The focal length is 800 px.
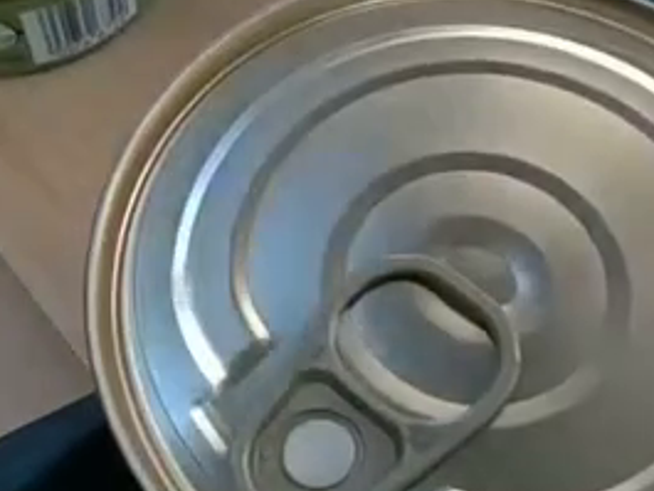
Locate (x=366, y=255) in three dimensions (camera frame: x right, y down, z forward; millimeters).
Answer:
(5, 1, 89)

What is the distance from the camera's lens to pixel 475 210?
9.2cm

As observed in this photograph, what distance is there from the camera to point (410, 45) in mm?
100

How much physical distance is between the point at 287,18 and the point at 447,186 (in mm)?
30

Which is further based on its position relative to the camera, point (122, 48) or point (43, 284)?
point (122, 48)

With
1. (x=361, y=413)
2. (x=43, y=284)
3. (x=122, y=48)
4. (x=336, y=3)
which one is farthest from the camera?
(x=122, y=48)

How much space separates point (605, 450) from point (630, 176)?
0.032m

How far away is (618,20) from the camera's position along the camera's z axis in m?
0.100

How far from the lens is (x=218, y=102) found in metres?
0.097

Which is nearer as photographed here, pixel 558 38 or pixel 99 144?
pixel 558 38

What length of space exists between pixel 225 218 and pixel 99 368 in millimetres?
21

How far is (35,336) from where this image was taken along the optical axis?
0.225 metres

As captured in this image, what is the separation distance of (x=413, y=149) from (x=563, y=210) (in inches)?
0.75

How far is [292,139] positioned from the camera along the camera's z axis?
9.5 cm

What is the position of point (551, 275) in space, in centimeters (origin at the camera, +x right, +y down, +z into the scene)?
(2.5, 0.3, 8.8)

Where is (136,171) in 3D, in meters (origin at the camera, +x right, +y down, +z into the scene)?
(-0.021, -0.008, 0.093)

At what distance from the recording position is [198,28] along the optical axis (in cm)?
22.1

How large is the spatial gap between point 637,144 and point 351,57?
0.036 metres

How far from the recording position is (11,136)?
201mm

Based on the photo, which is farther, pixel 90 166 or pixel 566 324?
pixel 90 166

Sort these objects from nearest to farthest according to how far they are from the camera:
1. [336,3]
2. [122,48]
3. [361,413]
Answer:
[361,413], [336,3], [122,48]

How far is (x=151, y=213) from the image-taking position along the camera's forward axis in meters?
0.091
